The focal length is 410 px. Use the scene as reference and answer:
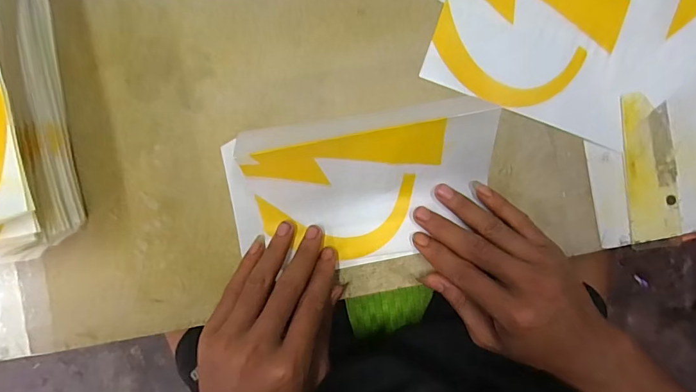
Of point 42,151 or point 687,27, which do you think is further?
point 687,27

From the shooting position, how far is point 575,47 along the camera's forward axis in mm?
312

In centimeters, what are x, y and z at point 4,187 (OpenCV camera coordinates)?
(-19.4, -0.5, 23.8)

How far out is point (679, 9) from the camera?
1.038 ft

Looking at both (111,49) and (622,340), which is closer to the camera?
(622,340)

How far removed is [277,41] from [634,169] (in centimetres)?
29.9

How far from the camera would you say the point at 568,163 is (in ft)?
1.039

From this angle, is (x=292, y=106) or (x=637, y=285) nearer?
(x=292, y=106)

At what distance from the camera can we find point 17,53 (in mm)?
275

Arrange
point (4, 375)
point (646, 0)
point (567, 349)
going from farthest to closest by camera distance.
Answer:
point (4, 375) > point (646, 0) > point (567, 349)

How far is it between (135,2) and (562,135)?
0.344 metres

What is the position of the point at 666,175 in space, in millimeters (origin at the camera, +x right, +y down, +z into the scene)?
(256, -16, 321)

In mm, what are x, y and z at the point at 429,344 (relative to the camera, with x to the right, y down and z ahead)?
(88, 159, 438)

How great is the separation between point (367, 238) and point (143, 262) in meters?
0.172

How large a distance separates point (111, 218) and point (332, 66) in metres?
0.204

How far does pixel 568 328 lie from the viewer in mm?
270

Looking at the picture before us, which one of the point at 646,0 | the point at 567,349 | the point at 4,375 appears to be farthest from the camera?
the point at 4,375

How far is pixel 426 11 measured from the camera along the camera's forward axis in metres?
0.316

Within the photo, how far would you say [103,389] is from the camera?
101.7 centimetres

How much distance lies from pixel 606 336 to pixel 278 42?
321 millimetres

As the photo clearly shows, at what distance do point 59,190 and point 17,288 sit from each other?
93 millimetres

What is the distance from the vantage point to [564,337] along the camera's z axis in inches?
10.58

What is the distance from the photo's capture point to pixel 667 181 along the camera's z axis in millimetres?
320
